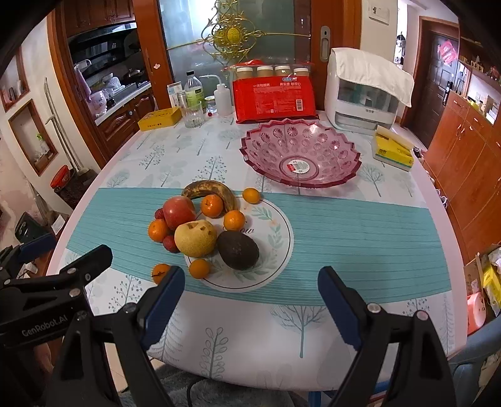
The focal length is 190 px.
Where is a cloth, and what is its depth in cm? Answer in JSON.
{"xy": [359, 69], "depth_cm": 37.1}
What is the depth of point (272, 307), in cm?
27.0
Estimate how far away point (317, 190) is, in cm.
40.6
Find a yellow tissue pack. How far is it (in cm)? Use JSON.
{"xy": [390, 149], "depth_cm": 42.5}
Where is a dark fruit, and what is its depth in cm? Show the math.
Position in the image: (239, 250)
Opposite edges: (217, 240), (257, 260)
Size in pixels = sqrt((257 - 217)^2 + (260 - 240)^2) = 45 px
Physical size ≈ 7.2 cm
Depth = focal length * physical size / size in pixels = 190 * 7.2 / 45 = 30.4 cm
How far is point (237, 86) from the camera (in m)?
0.52
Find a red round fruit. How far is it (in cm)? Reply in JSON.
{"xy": [178, 208], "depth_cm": 32.9}
